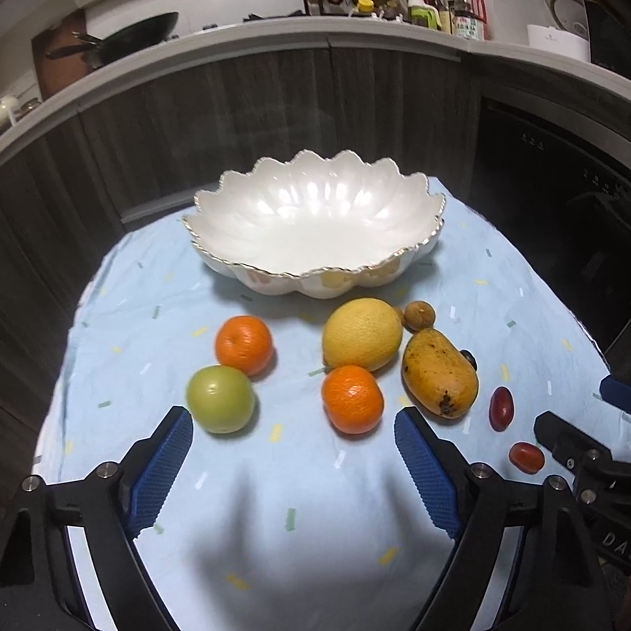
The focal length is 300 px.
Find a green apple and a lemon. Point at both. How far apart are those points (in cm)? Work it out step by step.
Green apple: pixel (219, 393), depth ≈ 18.0 cm
Lemon: pixel (362, 334), depth ≈ 19.4 cm
Difference across the image ≈ 9.9 cm
Depth difference = 19.4 − 18.0 = 1.4 cm
Straight-line distance = √(difference across the image² + depth difference²) = √(9.9² + 1.4²) = 10.0 cm
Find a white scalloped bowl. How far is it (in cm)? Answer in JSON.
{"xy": [316, 226], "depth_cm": 35.9}
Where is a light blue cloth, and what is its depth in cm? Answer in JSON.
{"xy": [362, 557], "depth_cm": 13.5}
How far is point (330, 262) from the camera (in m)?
0.31
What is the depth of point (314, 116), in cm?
55.2
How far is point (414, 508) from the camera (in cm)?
15.1
